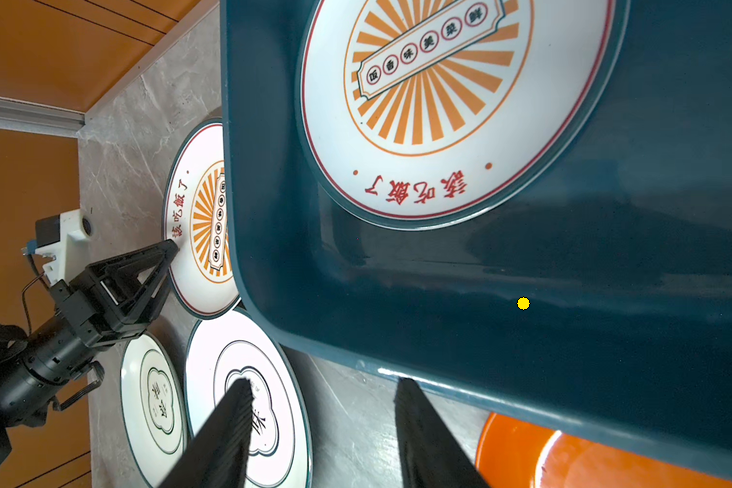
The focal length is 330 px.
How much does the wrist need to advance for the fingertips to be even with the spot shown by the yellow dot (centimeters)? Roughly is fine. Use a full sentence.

For the fingertips to be even with the spot shown by the yellow dot, the arm must advance 6 cm.

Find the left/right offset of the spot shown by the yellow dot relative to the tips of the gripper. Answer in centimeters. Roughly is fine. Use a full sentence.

Compared with the fingertips, the spot shown by the yellow dot sits off to the side by 10 cm to the right.

